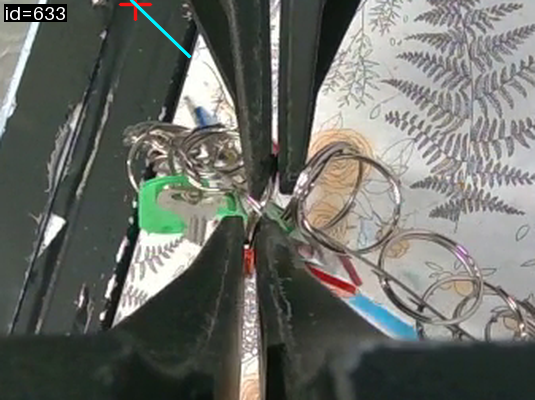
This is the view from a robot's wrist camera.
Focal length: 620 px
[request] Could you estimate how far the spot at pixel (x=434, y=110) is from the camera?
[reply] 362 mm
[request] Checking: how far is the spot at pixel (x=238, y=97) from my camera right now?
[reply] 136 mm
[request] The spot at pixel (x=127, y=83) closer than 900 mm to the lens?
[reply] yes
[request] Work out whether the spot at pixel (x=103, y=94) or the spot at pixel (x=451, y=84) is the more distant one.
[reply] the spot at pixel (x=103, y=94)
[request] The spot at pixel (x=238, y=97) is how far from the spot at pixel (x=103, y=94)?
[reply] 311 mm
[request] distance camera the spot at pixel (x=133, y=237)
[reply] 398 mm
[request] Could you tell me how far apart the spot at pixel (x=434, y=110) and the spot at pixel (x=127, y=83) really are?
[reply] 203 mm
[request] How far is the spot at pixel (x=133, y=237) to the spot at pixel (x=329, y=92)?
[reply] 153 mm
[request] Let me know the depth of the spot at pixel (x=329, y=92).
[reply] 382 mm
